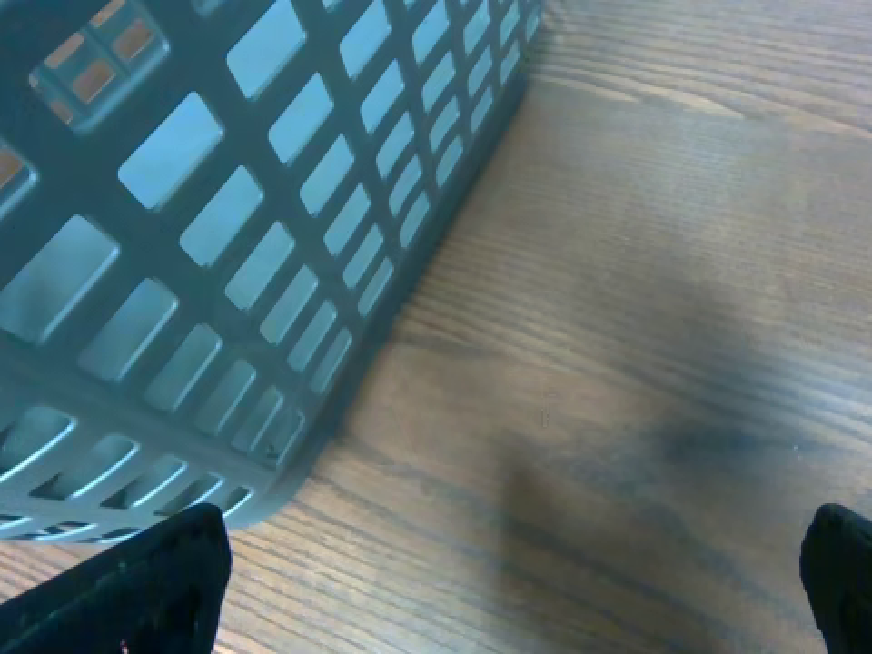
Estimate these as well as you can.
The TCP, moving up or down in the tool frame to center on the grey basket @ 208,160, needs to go 1.8 inches up.
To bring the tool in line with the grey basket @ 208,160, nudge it left.
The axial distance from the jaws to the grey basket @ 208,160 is 2.7 inches.
